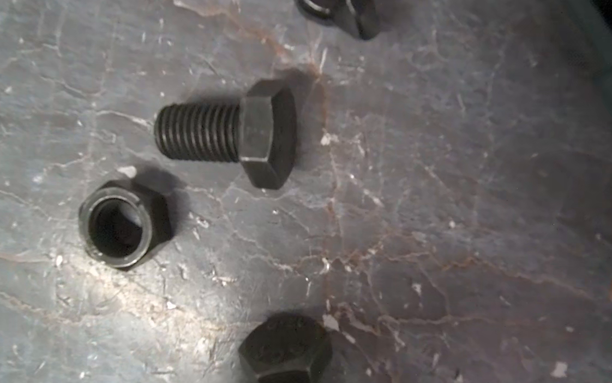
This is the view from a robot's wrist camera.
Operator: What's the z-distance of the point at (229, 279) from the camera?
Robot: ~4.1 inches
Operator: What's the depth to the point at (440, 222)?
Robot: ~4.1 inches
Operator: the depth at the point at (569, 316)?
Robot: ~4.1 inches
